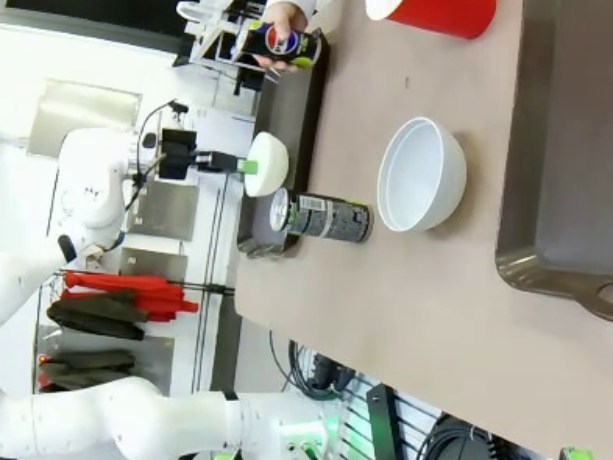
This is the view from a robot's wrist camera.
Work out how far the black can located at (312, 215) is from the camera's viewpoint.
about 643 mm
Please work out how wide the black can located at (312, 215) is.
about 46 mm
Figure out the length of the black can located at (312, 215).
about 122 mm
